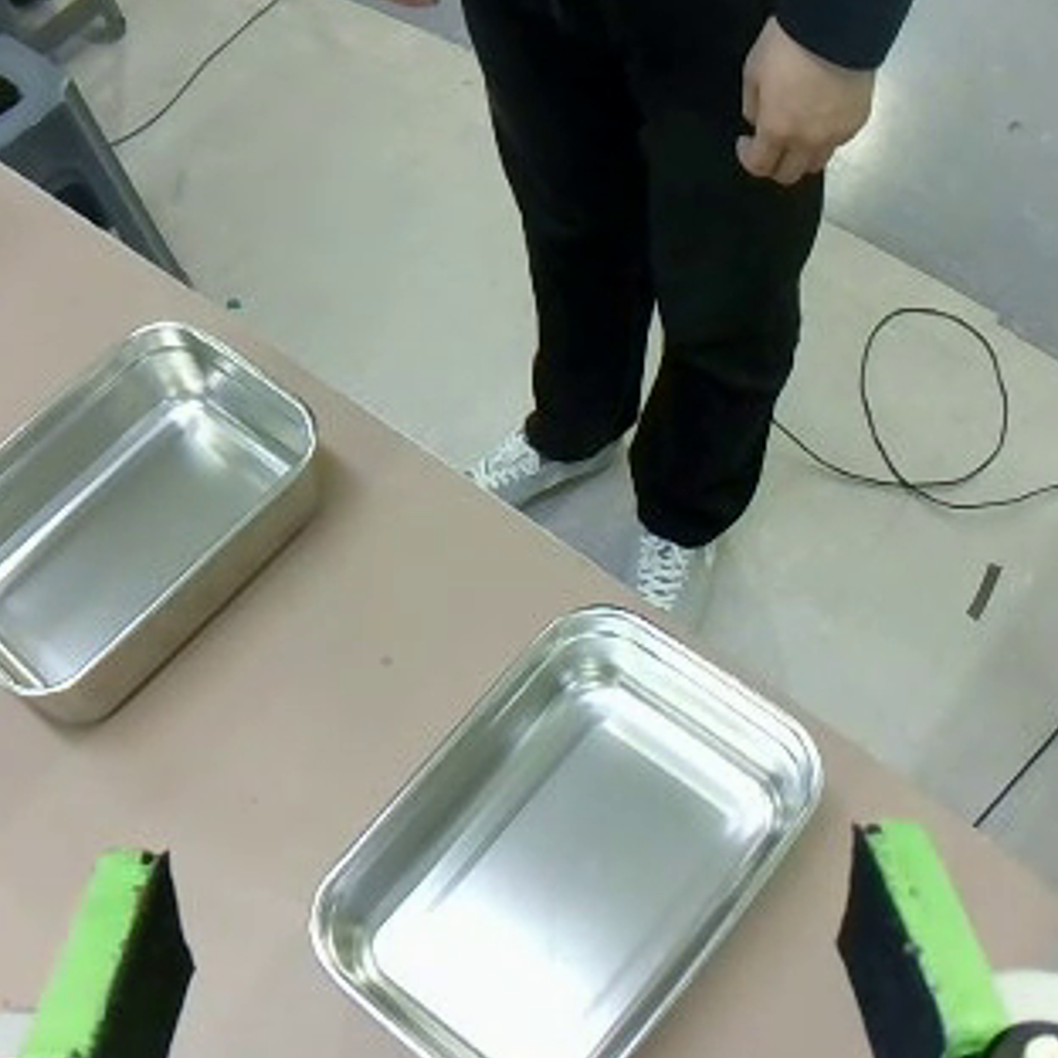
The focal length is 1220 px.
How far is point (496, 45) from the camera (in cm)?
100.0
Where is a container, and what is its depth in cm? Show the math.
Location: (574, 856)
Opposite edges: (439, 749), (700, 965)
Apparent size = √((700 − 439)² + (965 − 749)²) = 339 px
Actual size ≈ 13.1 cm
Depth = focal length × actual size / apparent size = 1220 × 13.1 / 339 = 47.1 cm
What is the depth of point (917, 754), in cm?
140.8
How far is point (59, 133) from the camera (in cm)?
152.1
